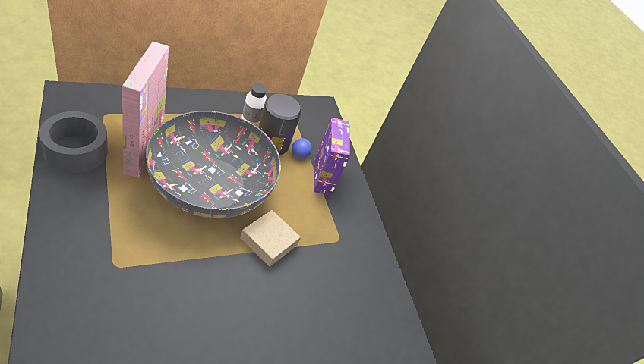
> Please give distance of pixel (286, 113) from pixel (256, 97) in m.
0.094
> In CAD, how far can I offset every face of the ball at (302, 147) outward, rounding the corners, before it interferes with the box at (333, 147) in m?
0.013
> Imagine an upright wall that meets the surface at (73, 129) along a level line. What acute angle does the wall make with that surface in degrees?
0
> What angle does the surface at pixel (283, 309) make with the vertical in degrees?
90
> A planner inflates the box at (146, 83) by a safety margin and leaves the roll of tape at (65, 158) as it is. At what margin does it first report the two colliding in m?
0.042
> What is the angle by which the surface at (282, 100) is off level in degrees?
0
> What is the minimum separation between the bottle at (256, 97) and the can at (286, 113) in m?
0.018
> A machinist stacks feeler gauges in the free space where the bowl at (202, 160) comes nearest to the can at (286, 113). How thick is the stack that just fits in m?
0.024
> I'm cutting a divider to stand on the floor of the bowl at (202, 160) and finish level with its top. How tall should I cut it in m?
0.073
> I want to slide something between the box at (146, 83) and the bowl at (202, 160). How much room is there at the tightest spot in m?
0.007
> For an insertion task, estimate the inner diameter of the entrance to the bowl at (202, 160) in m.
0.229
